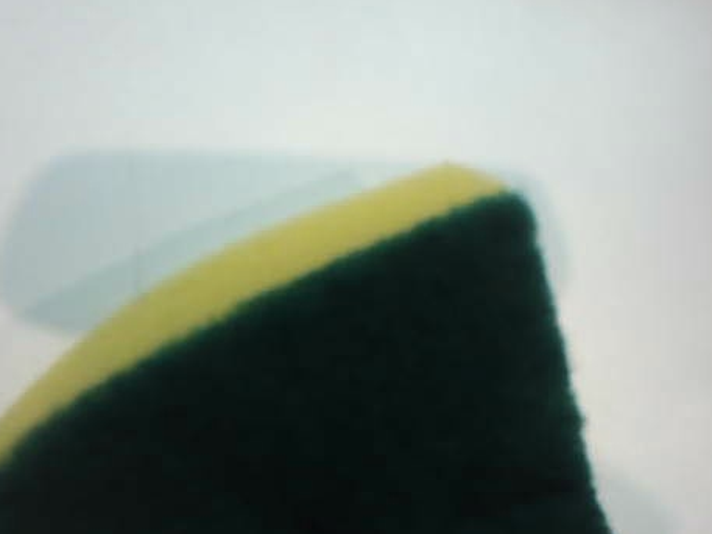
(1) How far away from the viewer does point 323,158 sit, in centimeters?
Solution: 10 centimeters
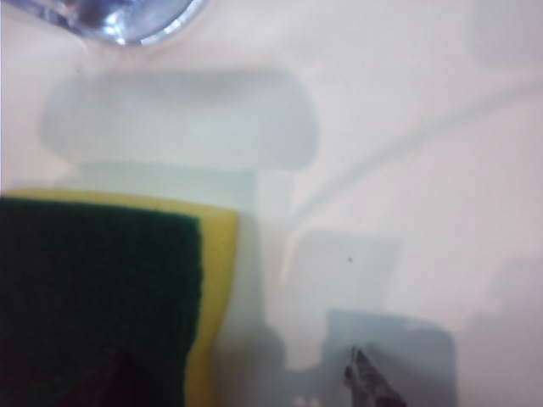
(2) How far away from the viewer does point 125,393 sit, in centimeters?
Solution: 9 centimeters
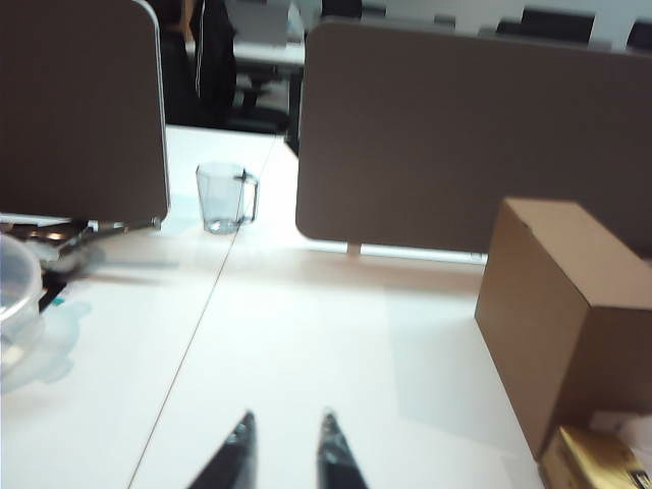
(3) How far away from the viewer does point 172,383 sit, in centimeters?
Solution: 48 centimeters
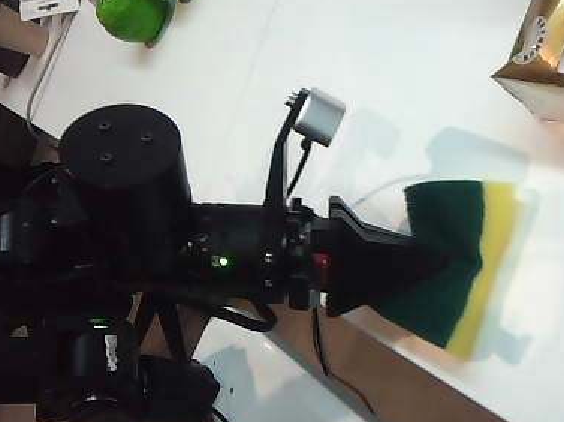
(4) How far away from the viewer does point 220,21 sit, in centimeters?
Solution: 77 centimeters
